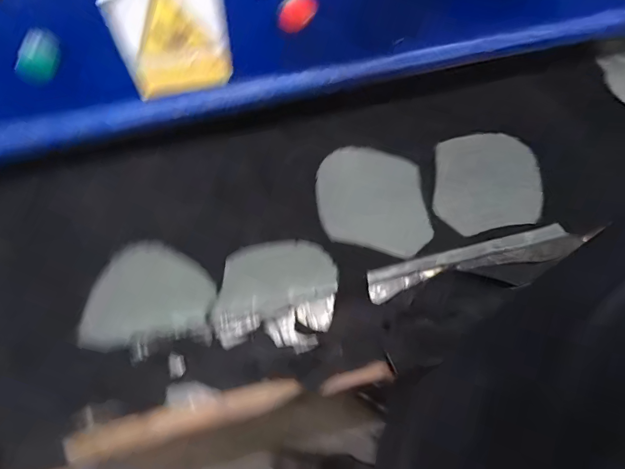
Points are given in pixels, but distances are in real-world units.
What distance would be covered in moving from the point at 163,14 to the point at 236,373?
49.4 cm

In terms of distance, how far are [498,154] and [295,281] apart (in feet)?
1.436

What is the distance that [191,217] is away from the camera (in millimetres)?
677

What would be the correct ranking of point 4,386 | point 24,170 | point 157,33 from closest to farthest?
point 157,33 < point 4,386 < point 24,170

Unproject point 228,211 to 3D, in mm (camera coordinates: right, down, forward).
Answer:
(-154, -41, 673)

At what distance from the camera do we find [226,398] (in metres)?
0.522

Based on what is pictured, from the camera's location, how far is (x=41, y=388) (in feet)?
1.794

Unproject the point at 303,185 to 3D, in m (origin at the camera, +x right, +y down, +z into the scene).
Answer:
(-0.017, -0.087, 0.659)

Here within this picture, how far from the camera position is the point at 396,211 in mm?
654

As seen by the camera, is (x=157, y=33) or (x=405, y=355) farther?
(x=405, y=355)

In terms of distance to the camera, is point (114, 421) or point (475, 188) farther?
point (475, 188)

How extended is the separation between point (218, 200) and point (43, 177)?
0.977ft

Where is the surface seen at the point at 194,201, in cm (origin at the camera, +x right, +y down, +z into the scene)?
(-21.8, -5.9, 67.0)

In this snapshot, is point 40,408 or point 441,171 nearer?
point 40,408

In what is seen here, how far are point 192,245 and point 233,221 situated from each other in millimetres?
92

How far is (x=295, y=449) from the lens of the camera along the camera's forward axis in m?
1.313

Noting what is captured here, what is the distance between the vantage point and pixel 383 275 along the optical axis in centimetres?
60.3

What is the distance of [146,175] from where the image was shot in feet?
2.156

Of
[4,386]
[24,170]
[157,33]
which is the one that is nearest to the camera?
[157,33]

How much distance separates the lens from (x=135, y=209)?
67.0cm

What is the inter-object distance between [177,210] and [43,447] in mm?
409

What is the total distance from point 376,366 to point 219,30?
513mm

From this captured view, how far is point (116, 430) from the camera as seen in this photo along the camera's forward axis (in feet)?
1.603
